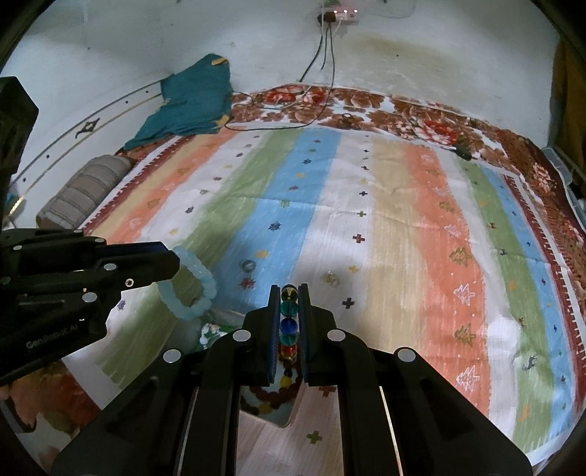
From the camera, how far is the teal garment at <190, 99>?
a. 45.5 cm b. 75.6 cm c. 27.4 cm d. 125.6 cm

b

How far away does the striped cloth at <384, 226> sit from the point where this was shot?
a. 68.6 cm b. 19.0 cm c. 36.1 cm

c

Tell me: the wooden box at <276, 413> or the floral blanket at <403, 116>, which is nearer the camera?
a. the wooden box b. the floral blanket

a

